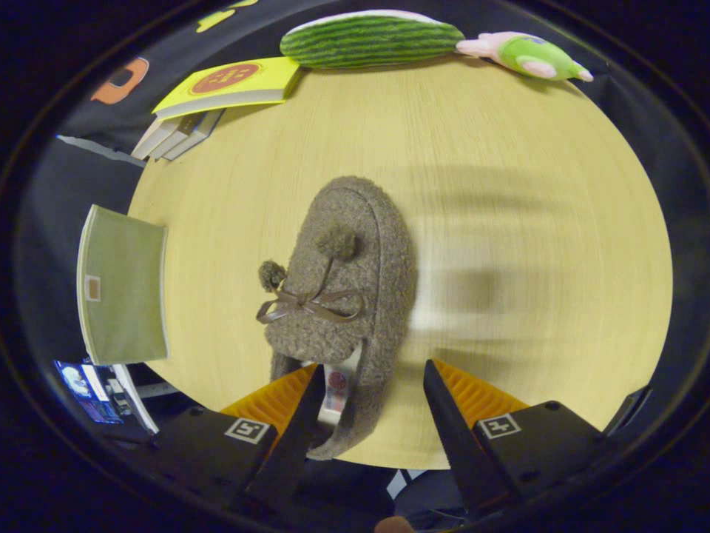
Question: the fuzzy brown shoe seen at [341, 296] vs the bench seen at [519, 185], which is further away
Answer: The bench

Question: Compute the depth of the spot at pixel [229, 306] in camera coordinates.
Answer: 25.7cm

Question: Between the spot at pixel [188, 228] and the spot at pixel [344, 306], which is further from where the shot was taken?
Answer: The spot at pixel [188, 228]

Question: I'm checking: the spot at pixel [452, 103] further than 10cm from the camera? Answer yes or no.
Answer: Yes

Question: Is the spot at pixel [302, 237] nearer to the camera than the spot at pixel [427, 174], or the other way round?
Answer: The spot at pixel [302, 237]

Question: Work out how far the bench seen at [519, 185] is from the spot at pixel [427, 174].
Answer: 8.4cm

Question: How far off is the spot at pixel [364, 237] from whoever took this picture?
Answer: 14.1cm

